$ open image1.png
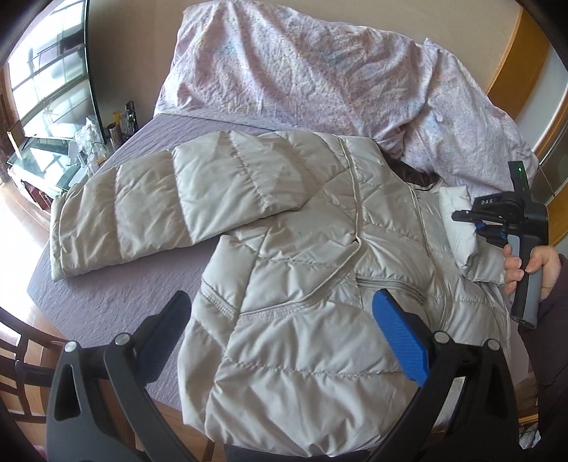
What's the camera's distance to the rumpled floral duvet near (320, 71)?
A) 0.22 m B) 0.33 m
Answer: B
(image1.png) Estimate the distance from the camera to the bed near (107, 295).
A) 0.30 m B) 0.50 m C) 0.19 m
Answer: C
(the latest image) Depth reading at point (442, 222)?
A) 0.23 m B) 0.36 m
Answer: B
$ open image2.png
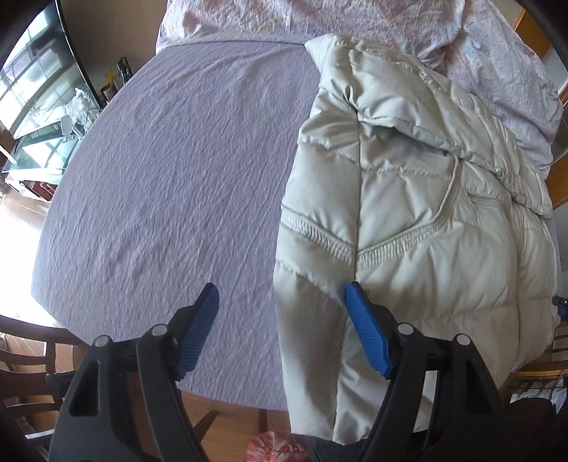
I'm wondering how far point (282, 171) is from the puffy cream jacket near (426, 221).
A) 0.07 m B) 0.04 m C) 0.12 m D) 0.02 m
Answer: C
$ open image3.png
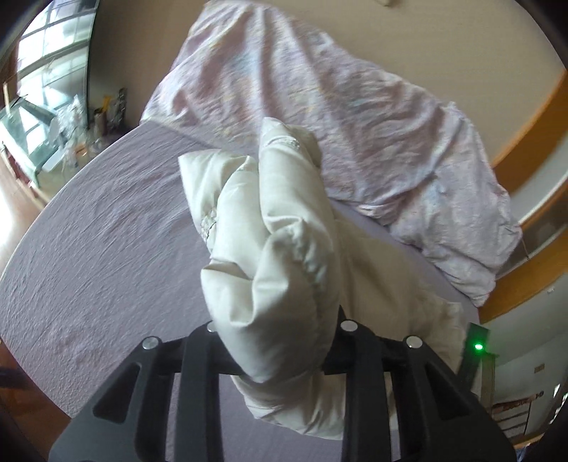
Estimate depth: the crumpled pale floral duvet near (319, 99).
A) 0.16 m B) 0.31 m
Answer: B
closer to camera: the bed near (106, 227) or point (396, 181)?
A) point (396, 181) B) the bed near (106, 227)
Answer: B
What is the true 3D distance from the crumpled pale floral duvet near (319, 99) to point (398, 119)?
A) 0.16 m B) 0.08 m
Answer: A
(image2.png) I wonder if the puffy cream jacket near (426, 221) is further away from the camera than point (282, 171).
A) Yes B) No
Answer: B
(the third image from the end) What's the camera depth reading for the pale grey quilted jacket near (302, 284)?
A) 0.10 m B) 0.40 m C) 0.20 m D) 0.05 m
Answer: C
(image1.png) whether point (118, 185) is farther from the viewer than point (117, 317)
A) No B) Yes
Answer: B
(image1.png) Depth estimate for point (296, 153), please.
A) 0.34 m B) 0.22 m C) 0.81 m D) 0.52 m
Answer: A
